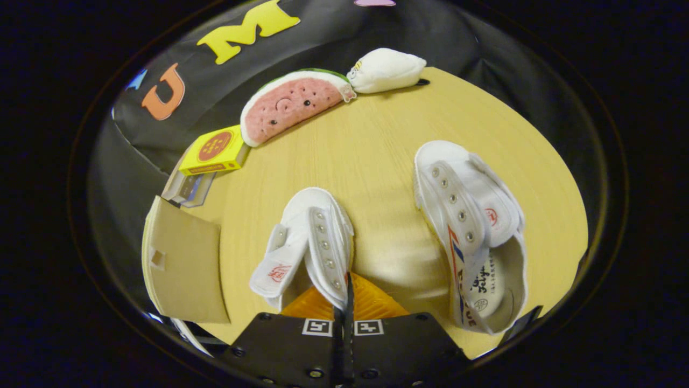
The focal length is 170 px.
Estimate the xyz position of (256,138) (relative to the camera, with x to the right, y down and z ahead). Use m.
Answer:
(-0.230, -0.166, 0.360)

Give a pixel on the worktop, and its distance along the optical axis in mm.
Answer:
(371, 156), 257 mm

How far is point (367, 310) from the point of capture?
0.271 feet

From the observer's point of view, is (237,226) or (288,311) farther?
(237,226)

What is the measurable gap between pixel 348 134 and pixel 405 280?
0.284 metres

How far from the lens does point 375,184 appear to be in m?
0.227

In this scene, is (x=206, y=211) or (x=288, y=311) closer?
(x=288, y=311)

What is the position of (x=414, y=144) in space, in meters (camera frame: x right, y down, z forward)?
(0.099, -0.091, 0.240)

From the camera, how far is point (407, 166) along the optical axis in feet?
0.735

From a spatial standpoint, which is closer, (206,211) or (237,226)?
(237,226)

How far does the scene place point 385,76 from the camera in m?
0.266

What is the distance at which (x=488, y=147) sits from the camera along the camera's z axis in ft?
0.624

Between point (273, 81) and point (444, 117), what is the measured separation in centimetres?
37.8

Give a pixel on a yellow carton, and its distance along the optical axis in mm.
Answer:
(215, 151), 370 mm

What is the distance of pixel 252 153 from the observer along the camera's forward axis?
0.413m

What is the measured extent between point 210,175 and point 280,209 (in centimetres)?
39.1

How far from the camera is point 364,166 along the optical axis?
0.250m

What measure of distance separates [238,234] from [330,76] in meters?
0.424

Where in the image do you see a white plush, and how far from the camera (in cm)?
[385, 70], 25.3 cm

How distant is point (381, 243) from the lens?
180 mm

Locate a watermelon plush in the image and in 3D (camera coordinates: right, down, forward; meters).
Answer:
(290, 105), at (-0.128, -0.229, 0.312)
